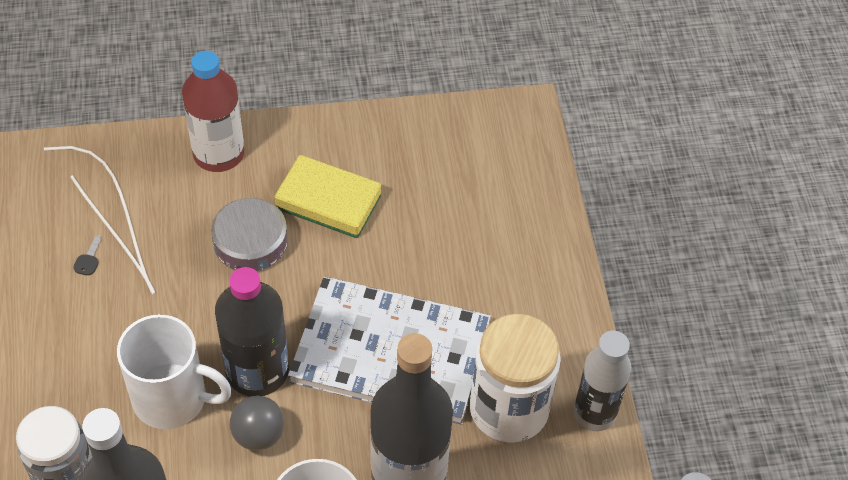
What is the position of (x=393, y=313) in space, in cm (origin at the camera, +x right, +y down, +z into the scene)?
(-3.4, 8.1, 155.1)

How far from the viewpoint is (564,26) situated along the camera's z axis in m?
2.646

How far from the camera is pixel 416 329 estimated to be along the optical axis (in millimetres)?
1541

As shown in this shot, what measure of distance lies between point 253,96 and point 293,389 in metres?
1.111

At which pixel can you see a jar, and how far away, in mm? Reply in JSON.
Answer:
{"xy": [52, 445], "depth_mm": 1352}

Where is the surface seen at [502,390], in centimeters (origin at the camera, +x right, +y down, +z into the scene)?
(7.8, 14.9, 139.0)

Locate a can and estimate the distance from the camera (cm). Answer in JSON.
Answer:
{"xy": [249, 234], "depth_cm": 158.2}

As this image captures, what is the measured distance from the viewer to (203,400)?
4.833 ft

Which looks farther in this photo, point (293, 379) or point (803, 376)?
point (803, 376)

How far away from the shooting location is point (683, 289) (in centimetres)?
232.1

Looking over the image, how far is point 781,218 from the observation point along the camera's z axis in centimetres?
240.9

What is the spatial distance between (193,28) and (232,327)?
1329 mm

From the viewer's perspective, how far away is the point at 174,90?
253.0 cm

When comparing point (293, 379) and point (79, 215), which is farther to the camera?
point (79, 215)

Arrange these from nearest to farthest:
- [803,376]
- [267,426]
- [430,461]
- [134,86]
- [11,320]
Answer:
[430,461], [267,426], [11,320], [803,376], [134,86]

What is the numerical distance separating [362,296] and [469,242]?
15.0 centimetres

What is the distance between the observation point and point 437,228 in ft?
5.370

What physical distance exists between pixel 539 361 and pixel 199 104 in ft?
1.622

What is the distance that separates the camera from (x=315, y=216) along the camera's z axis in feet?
5.323
